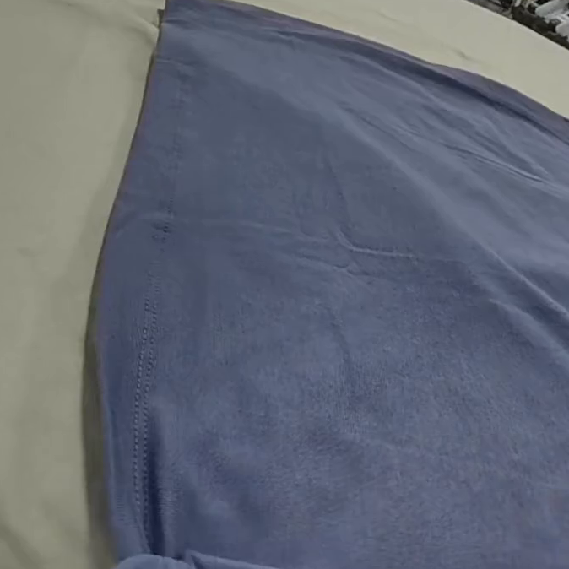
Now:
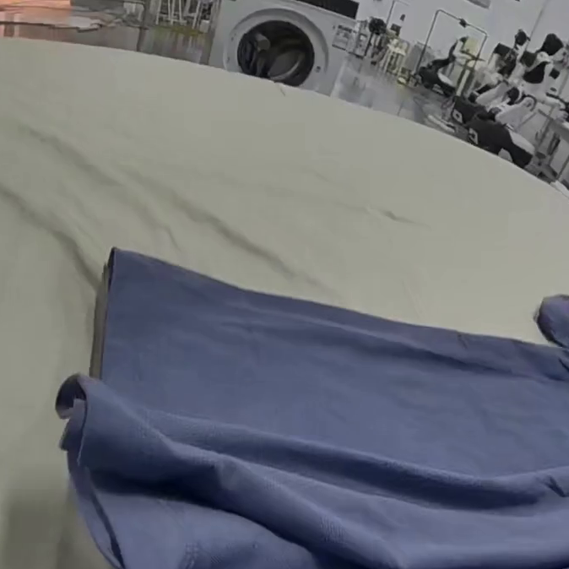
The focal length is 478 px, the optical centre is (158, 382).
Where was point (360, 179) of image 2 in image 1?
[426, 28]
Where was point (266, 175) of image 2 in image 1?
[330, 11]
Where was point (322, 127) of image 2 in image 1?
out of view
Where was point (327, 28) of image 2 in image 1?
out of view
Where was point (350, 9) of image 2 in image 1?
out of view
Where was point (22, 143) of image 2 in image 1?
out of view
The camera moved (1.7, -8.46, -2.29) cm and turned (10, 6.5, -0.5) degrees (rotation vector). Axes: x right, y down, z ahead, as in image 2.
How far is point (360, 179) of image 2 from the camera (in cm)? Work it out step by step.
In image 1: (426, 28)
Lens distortion: too large to triangulate
Estimated depth ≈ 53.5 cm
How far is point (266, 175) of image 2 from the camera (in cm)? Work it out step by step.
In image 1: (330, 11)
Lens distortion: too large to triangulate
Estimated depth ≈ 47.3 cm
